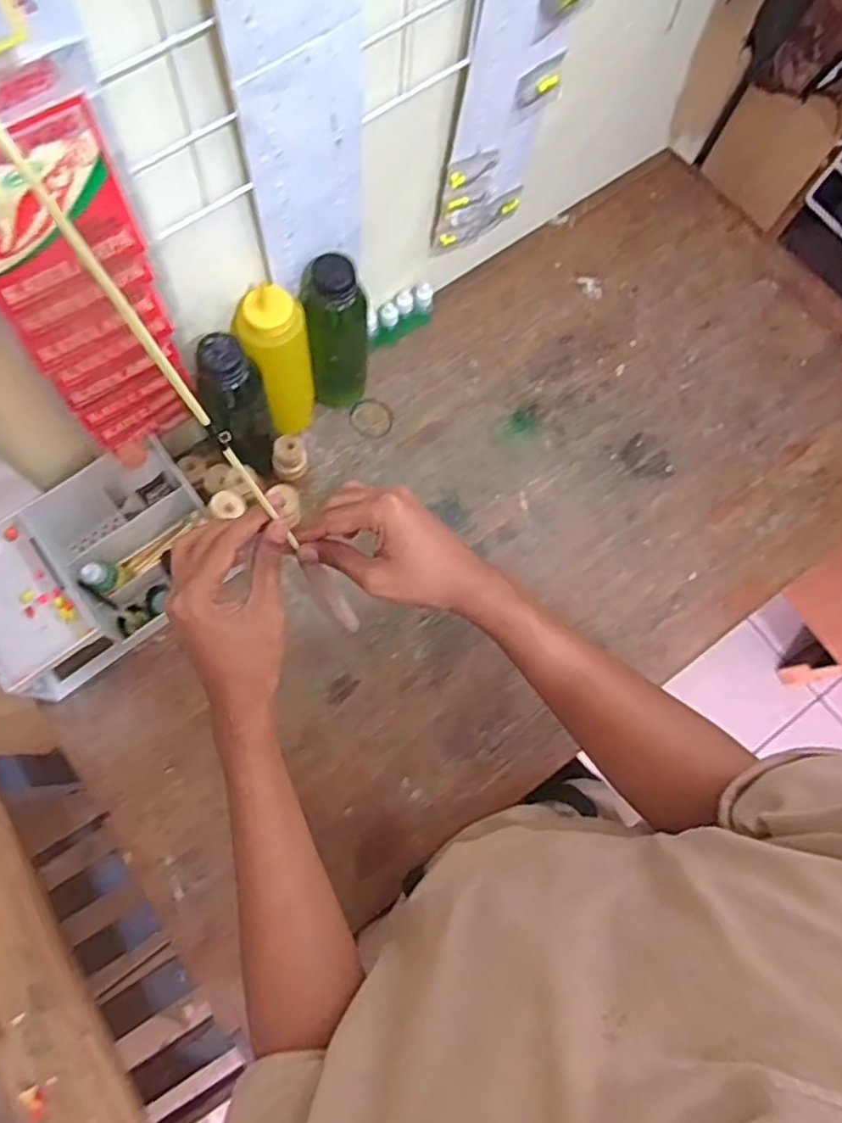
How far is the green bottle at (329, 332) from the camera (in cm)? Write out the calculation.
Opposite edges: (325, 253), (352, 410)
True size ~ 15.9 cm
Size in pixels = sqrt((352 - 325)**2 + (410 - 253)**2) = 159 px
Focal length ~ 670 px
Distance = focal length * true size / size in pixels = 670 * 15.9 / 159 = 67.0 cm
